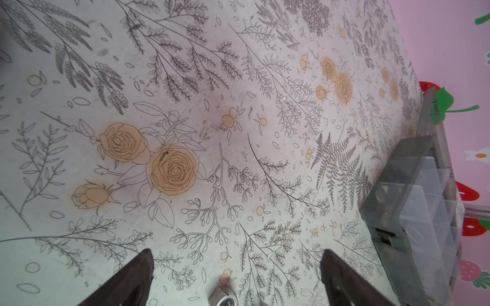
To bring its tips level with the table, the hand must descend 2.7 inches.
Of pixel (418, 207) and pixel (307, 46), pixel (307, 46) is lower.
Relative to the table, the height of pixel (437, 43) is 1.3 inches.
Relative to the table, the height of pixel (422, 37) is 0.6 inches.
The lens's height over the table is 6.0 inches.
